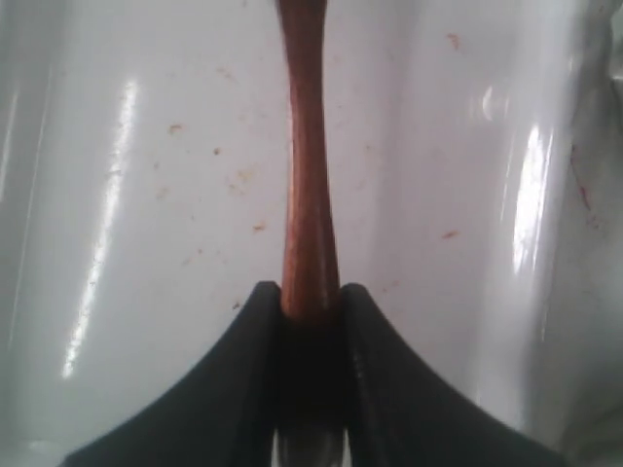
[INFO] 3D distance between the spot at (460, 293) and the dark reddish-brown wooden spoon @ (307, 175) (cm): 9.1
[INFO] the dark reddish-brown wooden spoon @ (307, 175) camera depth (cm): 10.4
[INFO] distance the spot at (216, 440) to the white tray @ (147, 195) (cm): 13.3
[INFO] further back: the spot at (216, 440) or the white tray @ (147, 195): white tray @ (147, 195)
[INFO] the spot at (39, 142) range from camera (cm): 18.2
